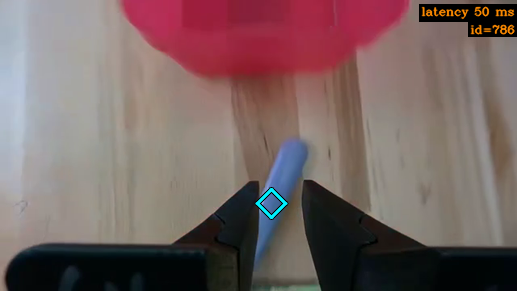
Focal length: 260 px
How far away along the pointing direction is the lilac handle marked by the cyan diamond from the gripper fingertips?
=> The fingertips would draw even with the lilac handle marked by the cyan diamond after a forward move of 2 inches.
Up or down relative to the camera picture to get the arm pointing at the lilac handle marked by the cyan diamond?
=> The gripper, to aim squarely at the lilac handle marked by the cyan diamond, must move in the image down.
